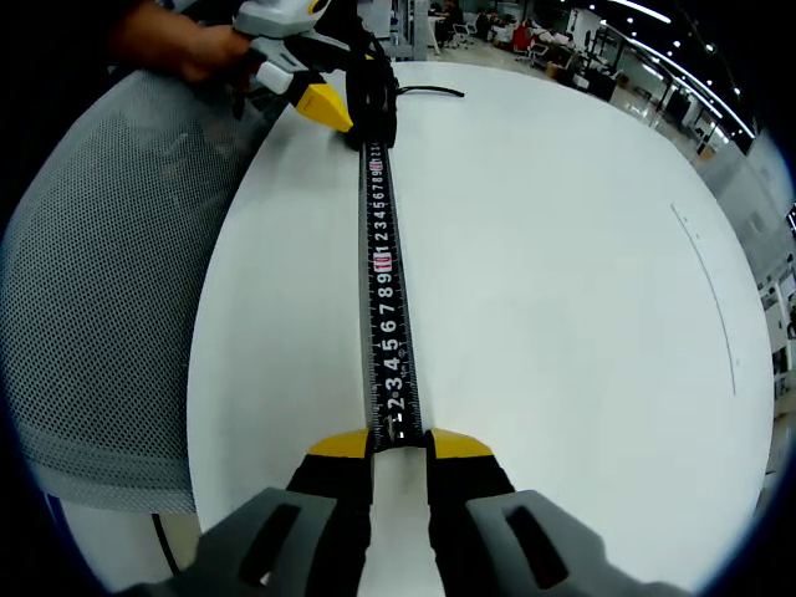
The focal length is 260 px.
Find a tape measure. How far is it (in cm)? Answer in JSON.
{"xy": [396, 423], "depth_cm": 11.2}
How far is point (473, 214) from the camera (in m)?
0.18
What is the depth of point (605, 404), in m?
0.13
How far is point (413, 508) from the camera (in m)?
0.11
